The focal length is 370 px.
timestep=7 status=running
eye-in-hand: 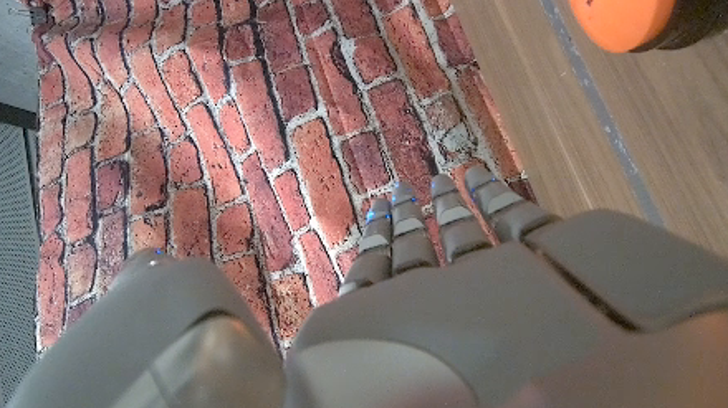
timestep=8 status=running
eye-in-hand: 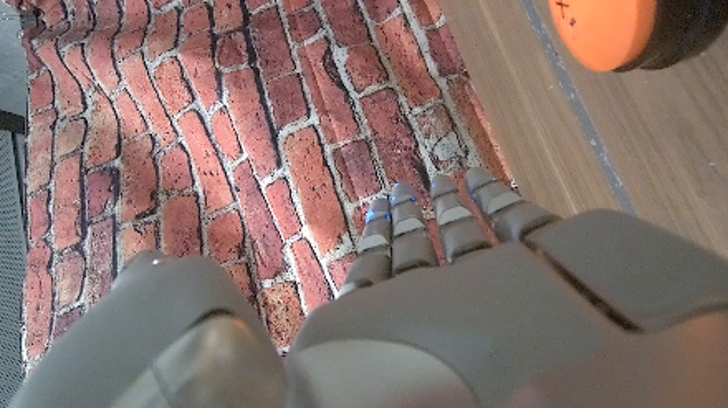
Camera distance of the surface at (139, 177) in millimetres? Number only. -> 669
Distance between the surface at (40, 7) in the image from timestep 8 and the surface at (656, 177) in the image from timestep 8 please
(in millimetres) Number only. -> 1203
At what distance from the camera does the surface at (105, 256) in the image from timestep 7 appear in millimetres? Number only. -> 616
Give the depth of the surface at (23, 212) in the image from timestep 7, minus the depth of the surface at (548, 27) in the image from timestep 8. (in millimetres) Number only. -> 966
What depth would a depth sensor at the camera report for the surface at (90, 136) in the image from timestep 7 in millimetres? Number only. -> 726
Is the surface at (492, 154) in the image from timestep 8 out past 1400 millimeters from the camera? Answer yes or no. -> no
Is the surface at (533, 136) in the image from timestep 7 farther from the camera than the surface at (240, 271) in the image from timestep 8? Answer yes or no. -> no
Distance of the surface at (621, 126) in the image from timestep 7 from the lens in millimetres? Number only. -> 271
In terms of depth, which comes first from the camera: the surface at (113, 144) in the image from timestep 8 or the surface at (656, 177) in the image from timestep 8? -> surface at (656, 177) in the image from timestep 8
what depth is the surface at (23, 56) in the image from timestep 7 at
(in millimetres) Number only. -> 1166
